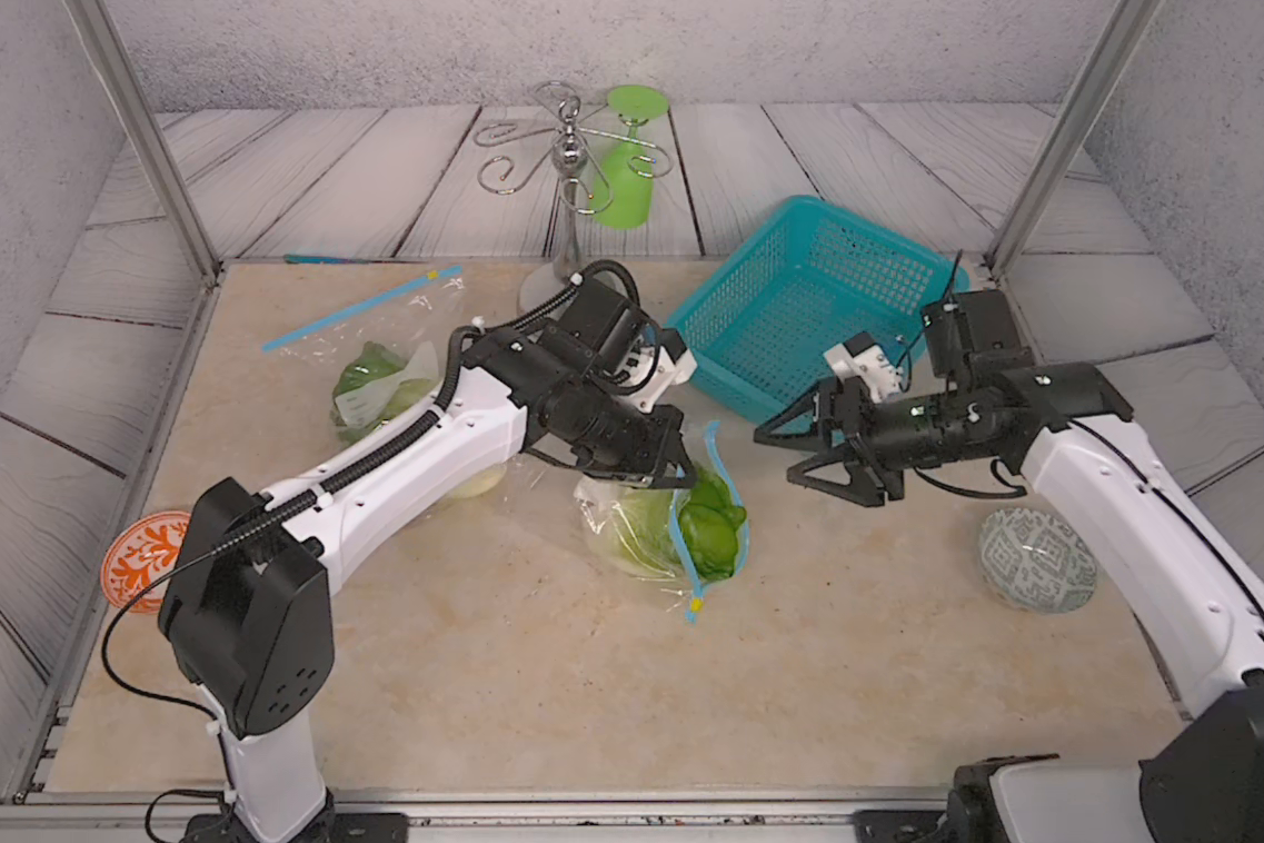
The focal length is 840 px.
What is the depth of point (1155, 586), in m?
0.471
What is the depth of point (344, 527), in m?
0.483
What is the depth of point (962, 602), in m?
0.900
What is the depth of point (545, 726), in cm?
82.0
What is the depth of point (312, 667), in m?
0.489
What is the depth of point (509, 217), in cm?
122.1
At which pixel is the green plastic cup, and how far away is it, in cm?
(627, 185), 109.3 cm
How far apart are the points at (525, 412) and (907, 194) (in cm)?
83.8
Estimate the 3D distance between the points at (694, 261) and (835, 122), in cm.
27.9
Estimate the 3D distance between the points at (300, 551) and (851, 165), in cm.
94.9
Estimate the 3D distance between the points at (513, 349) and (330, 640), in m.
0.230
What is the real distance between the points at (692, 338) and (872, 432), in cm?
40.7
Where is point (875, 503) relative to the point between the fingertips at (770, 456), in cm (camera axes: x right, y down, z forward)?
7.9, 3.3, -4.2
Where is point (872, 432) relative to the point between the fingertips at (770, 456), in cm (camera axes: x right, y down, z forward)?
6.2, -3.3, -8.0
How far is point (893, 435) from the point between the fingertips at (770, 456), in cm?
12.1
